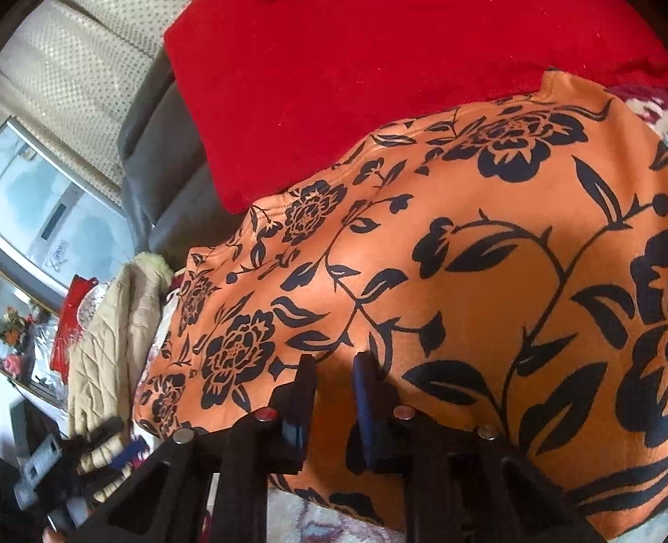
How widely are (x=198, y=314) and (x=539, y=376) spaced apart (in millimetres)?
250

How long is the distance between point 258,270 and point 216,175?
0.291 m

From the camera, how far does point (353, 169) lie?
19.3 cm

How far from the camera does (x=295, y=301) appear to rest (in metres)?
0.148

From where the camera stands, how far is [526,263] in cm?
7.2

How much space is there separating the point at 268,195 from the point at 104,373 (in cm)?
46.6

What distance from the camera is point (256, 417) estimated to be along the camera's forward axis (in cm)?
7.1

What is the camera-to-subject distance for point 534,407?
0.059 metres

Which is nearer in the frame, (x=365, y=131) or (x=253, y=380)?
(x=253, y=380)

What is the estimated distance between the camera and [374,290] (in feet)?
0.388

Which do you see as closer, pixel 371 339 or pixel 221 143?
pixel 371 339

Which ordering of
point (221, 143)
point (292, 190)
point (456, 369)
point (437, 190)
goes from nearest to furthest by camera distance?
point (456, 369) → point (437, 190) → point (292, 190) → point (221, 143)

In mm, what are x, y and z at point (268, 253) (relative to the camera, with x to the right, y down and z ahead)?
(-51, -15, 209)

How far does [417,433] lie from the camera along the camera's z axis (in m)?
0.063

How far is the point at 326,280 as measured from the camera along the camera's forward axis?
141mm

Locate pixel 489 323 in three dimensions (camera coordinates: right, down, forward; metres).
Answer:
(0.050, 0.016, 0.077)

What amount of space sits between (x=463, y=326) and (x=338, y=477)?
0.075 metres

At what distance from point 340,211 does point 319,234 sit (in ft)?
0.067

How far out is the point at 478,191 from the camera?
0.095m

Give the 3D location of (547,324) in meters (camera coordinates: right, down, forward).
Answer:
(0.065, 0.015, 0.063)

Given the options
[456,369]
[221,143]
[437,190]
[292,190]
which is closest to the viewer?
[456,369]

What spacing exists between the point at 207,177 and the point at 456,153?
1.430ft

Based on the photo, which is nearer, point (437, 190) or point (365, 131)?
point (437, 190)
